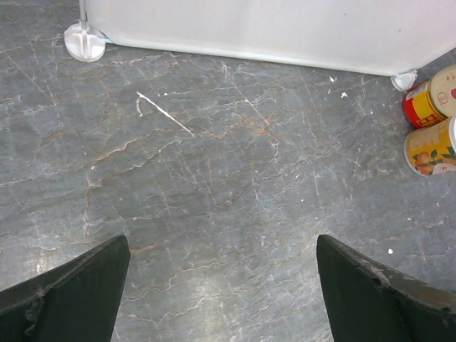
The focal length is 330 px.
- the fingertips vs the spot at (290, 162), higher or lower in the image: Lower.
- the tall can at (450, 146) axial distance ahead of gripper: 8.0 in.
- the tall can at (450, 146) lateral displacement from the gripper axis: 10.4 in right.
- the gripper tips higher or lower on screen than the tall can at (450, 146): Lower.
